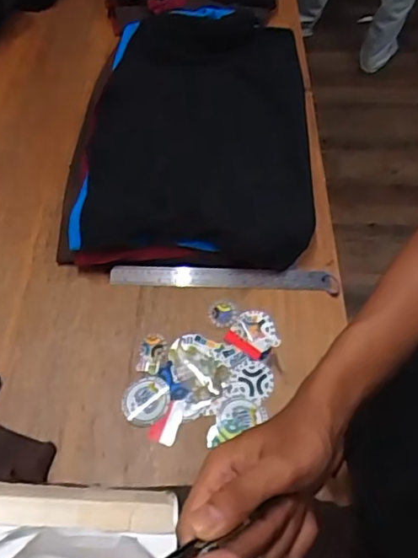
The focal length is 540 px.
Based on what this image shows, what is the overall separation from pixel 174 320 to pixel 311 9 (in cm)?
186.9

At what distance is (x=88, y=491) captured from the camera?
1.786 feet

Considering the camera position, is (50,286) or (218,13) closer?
(50,286)

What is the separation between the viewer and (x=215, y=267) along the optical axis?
80.8 cm

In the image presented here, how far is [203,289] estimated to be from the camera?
31.97 inches

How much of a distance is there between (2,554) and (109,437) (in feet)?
0.844

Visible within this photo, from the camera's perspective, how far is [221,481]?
0.359m

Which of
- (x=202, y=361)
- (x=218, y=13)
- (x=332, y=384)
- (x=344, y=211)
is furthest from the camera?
(x=344, y=211)

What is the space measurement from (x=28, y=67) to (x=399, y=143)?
142.5cm

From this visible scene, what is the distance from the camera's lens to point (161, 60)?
0.962 m

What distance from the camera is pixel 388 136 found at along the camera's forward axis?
1.979 m

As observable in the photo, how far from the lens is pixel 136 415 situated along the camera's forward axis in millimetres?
726

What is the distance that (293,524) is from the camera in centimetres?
37.5

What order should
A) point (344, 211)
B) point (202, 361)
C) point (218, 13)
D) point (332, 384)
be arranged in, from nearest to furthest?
1. point (332, 384)
2. point (202, 361)
3. point (218, 13)
4. point (344, 211)

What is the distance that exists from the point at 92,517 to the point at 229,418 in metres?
0.243

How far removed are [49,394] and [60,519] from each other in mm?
240

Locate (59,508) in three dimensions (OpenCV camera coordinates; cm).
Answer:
(-13.9, 21.0, 52.5)

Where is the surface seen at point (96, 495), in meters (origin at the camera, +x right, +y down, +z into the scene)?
(-0.108, 0.204, 0.541)

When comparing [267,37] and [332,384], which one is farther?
[267,37]

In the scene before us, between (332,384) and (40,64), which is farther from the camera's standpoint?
(40,64)

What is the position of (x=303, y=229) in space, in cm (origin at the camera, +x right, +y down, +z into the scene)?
(13.8, -7.4, 78.3)

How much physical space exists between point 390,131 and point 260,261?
4.759 feet

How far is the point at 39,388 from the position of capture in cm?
73.9
